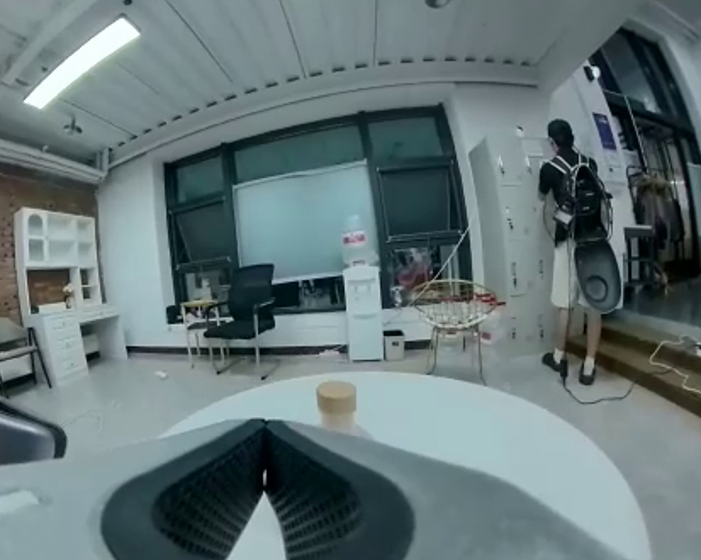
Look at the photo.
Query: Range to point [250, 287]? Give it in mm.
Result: Somewhere near 2253 mm.
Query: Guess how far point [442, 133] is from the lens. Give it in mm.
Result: Looks like 2859 mm.
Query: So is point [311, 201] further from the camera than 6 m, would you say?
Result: no
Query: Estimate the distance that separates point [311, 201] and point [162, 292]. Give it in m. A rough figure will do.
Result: 2.13 m
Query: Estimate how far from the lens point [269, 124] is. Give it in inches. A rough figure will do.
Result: 105 in, roughly.
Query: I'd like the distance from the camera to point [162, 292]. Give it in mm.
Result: Depth: 2537 mm.
